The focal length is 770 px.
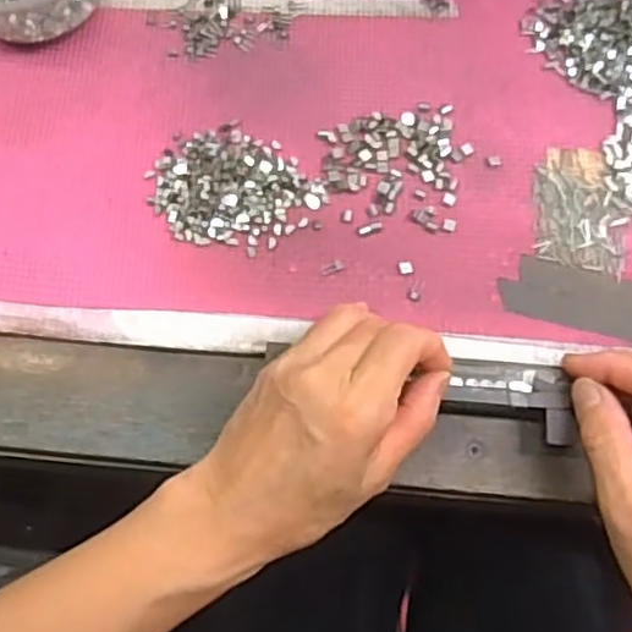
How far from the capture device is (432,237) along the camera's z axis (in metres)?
0.428

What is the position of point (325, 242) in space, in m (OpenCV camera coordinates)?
(0.005, -0.041, 0.428)

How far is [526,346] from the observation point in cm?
41.1

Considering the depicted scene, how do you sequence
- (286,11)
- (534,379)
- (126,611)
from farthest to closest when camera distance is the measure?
(286,11), (534,379), (126,611)

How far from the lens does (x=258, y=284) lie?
0.418 meters

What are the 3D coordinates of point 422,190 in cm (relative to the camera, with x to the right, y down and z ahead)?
(6.1, -7.2, 43.6)

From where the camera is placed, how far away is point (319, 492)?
12.94 inches

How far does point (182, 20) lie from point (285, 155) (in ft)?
0.396

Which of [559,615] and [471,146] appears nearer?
[471,146]

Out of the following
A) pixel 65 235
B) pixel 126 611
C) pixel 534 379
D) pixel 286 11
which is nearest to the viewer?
pixel 126 611

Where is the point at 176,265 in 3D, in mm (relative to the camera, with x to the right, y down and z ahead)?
(-77, -28, 420)

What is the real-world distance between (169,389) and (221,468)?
7.8 centimetres

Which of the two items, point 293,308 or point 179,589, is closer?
point 179,589

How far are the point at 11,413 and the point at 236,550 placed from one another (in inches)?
6.02

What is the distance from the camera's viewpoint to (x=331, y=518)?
33.9 centimetres

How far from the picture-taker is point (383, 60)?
46.6 centimetres

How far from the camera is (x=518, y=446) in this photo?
407mm

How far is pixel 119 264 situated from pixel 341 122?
0.502 ft

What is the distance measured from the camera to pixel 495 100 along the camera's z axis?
45.8cm

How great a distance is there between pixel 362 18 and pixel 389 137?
0.091 metres

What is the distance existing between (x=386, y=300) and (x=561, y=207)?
115 mm

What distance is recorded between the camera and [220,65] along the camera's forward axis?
46.4 centimetres

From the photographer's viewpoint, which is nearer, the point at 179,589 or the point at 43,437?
the point at 179,589
